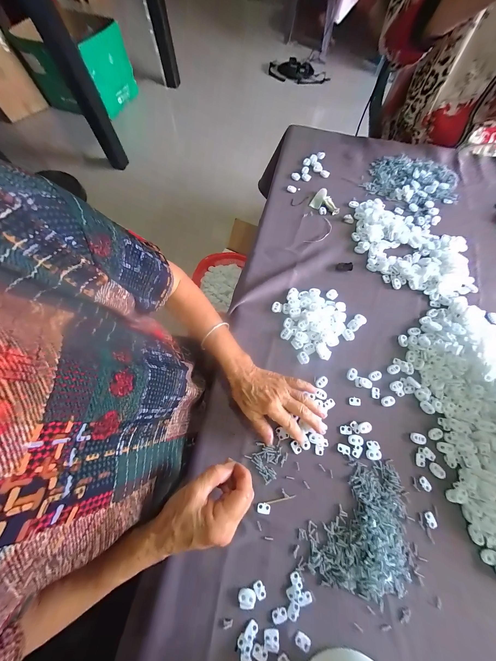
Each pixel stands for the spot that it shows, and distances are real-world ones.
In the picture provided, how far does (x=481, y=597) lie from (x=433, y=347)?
0.332m

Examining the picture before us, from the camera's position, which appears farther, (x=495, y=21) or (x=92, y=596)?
(x=495, y=21)

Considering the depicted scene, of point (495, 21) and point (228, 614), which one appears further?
point (495, 21)

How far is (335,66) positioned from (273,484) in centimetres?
269.4

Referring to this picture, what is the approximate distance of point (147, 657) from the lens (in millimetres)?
256

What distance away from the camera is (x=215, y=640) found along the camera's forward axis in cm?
27.5

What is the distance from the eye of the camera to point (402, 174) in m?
0.527

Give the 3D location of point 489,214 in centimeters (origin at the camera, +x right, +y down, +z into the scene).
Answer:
(54.7, -26.3, 49.2)

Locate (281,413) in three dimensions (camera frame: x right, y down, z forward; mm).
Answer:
(49, 121, 316)

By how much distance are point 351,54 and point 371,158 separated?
188.7 cm

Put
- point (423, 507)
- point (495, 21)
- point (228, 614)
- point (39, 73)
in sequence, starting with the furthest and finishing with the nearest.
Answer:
point (39, 73)
point (495, 21)
point (423, 507)
point (228, 614)

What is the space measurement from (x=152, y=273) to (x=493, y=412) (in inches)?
21.02

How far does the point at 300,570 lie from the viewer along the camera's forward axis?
293 mm

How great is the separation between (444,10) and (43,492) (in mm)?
824

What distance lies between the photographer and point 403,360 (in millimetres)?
387

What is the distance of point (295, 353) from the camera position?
394mm

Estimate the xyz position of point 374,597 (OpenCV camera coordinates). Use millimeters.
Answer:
(164, 346, 281)

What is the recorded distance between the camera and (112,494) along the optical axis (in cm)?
19.7

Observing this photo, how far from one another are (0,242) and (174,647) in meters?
0.475

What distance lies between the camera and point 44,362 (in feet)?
0.499

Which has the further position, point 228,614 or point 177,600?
point 177,600

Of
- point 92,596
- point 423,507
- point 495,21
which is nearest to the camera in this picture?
point 92,596

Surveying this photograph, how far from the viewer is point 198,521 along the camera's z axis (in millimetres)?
222
